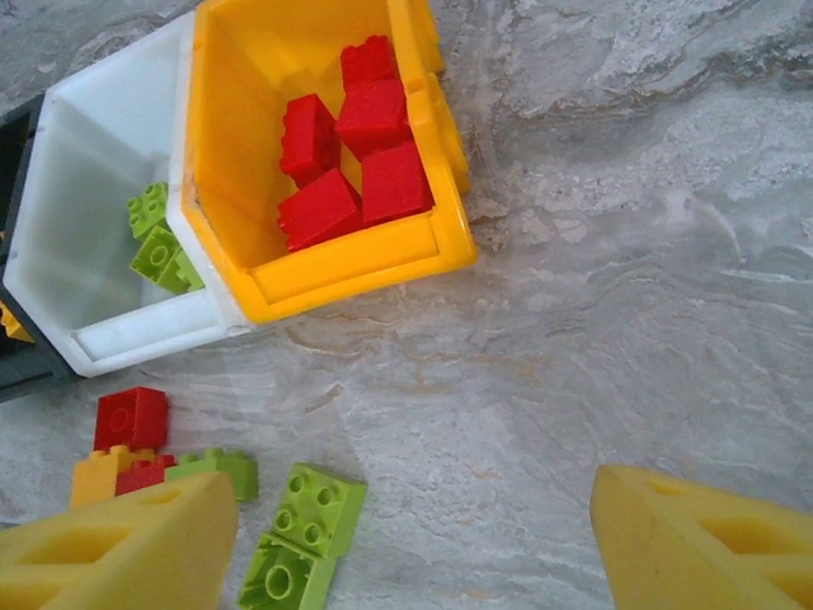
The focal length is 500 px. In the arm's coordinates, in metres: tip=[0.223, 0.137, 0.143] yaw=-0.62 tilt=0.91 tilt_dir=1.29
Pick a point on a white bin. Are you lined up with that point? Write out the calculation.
White bin: pixel (89, 229)
Going straight down, the gripper lands at: (539, 501)
Offset right in the picture ~ -0.246 m
Offset up in the picture ~ 0.162 m
Picture right, in the arm's axes = (cos(yaw), sin(yaw)) = (cos(-0.62), sin(-0.62)) = (0.814, -0.581)
Picture up, in the arm's axes = (-sin(yaw), cos(yaw)) = (0.581, 0.814)
Move = offset right * picture right + offset up * picture up = -0.246 * (0.814, -0.581) + 0.162 * (0.581, 0.814) = (-0.106, 0.275) m
Goal = tip + move = (0.223, 0.137) + (-0.106, 0.275) = (0.117, 0.412) m
Length of the move = sqrt((-0.106)**2 + 0.275**2) = 0.295 m
Lined up (within 0.02 m)? 0.295 >= 0.02, so no
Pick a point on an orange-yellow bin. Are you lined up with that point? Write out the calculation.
Orange-yellow bin: pixel (356, 261)
Going straight down, the gripper lands at: (539, 501)
Offset right in the picture ~ -0.062 m
Offset up in the picture ~ 0.104 m
Picture right, in the arm's axes = (cos(yaw), sin(yaw)) = (cos(-0.62), sin(-0.62)) = (0.814, -0.581)
Picture up, in the arm's axes = (-sin(yaw), cos(yaw)) = (0.581, 0.814)
Move = offset right * picture right + offset up * picture up = -0.062 * (0.814, -0.581) + 0.104 * (0.581, 0.814) = (0.010, 0.121) m
Goal = tip + move = (0.223, 0.137) + (0.010, 0.121) = (0.233, 0.258) m
Length of the move = sqrt(0.010**2 + 0.121**2) = 0.121 m
Lined up (within 0.02 m)? 0.121 >= 0.02, so no
